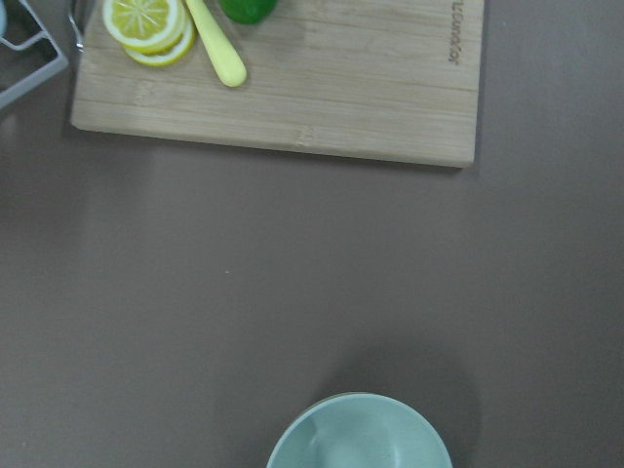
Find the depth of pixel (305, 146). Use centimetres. 37.0 cm
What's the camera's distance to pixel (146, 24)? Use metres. 0.350 m
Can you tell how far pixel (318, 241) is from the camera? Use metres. 0.379 m
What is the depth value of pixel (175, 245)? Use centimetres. 36.9 cm
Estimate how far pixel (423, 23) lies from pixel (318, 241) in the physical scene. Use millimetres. 207 mm
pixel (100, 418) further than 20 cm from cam yes
